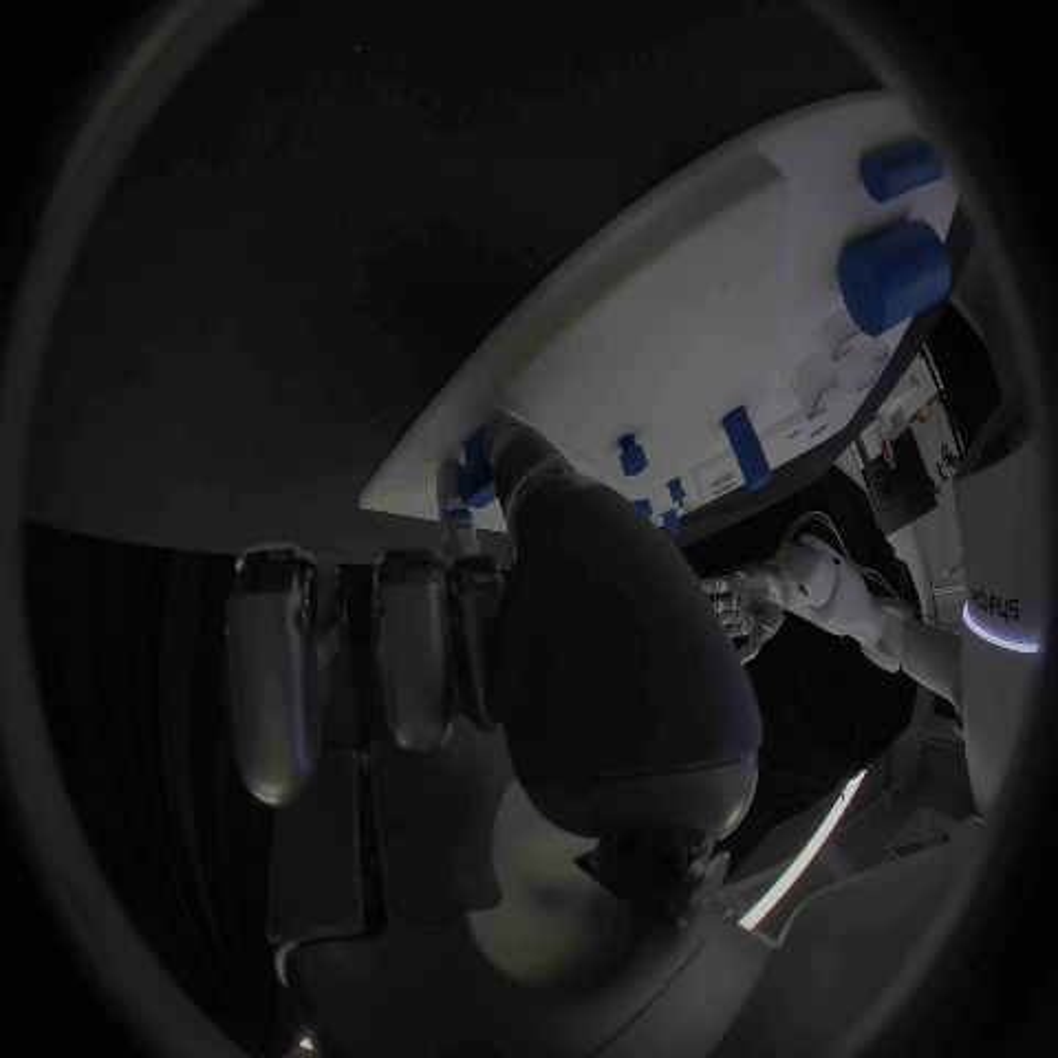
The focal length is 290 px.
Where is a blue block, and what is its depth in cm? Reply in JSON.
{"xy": [739, 430], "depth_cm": 13.7}
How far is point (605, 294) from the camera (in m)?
0.072
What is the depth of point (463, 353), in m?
0.104
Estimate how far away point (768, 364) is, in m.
0.108
